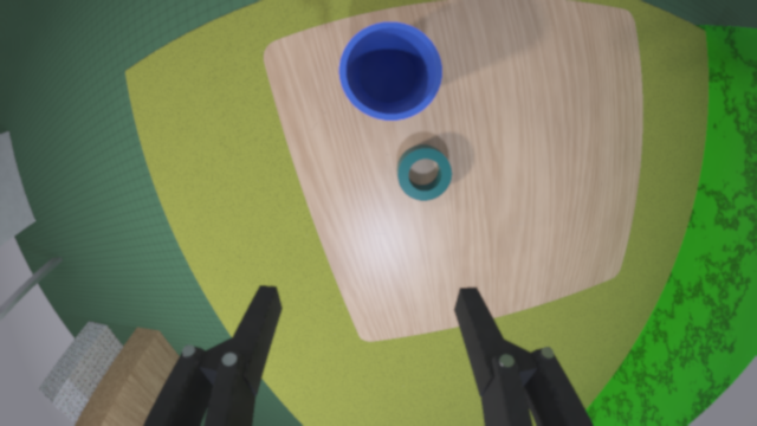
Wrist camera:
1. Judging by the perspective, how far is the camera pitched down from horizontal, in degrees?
65
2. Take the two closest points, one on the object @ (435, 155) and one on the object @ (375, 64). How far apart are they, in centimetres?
4.1
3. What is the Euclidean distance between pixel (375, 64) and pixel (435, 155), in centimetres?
10.1
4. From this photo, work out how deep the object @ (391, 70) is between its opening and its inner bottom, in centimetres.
7.8
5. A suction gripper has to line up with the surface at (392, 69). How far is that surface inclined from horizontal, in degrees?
0
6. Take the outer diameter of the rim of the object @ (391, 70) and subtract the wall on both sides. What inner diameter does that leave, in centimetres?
5.8
